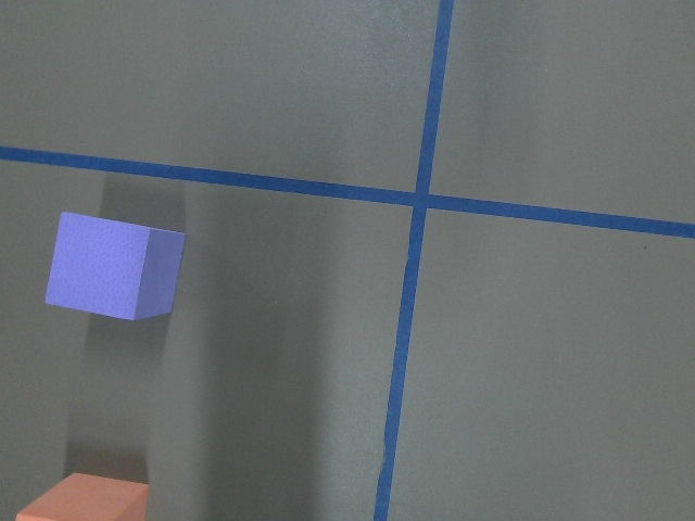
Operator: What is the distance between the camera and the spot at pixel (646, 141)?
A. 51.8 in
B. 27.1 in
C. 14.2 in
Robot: C. 14.2 in
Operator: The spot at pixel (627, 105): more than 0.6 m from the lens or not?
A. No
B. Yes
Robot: A. No
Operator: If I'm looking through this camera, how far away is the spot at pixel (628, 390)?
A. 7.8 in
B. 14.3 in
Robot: B. 14.3 in
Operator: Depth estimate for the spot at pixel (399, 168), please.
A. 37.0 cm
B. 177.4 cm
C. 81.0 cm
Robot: A. 37.0 cm
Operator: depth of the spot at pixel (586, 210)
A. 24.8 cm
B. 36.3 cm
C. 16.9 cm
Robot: B. 36.3 cm
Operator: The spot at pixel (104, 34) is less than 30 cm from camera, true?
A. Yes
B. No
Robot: B. No
